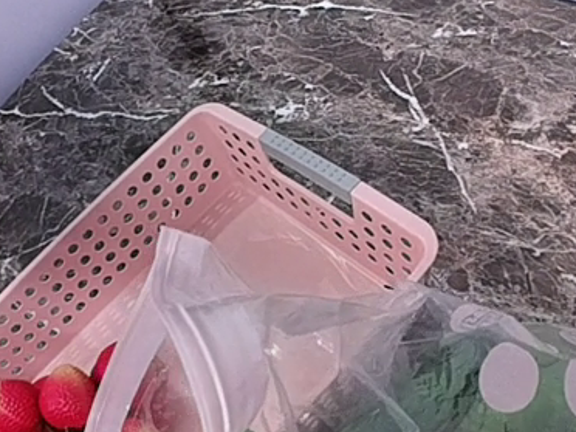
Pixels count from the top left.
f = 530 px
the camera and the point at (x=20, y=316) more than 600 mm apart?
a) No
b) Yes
a) No
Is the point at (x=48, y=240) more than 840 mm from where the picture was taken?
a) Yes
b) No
b) No
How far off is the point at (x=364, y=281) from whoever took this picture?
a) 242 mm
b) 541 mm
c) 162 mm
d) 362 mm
d) 362 mm
